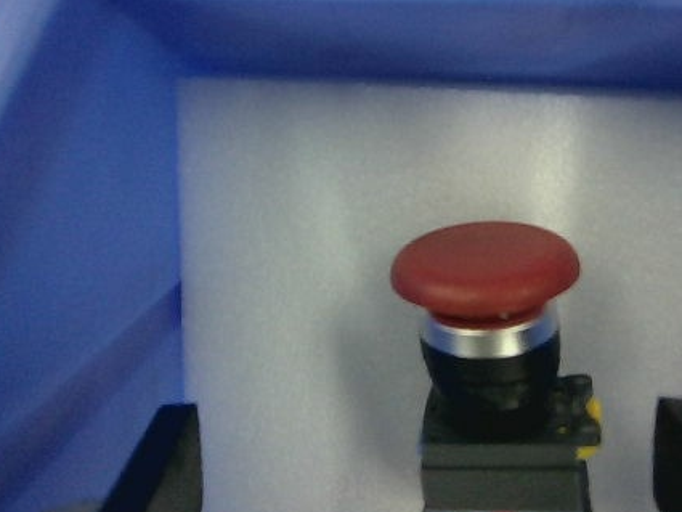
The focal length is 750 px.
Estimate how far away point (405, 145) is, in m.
0.197
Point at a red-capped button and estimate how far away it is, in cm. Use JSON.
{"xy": [490, 272], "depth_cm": 16.7}
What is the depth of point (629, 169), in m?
0.190
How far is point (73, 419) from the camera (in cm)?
16.5
